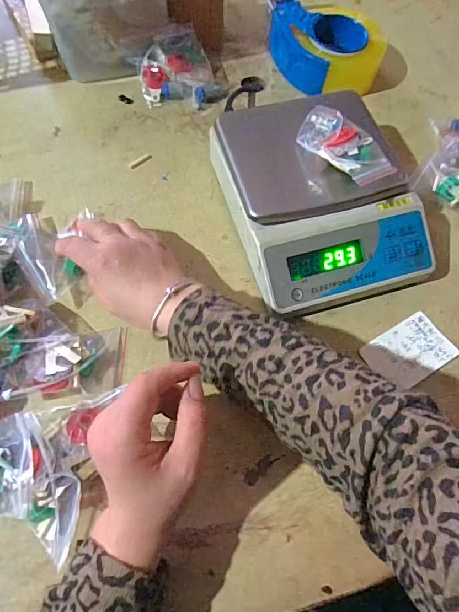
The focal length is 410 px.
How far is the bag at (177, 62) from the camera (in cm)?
56.8
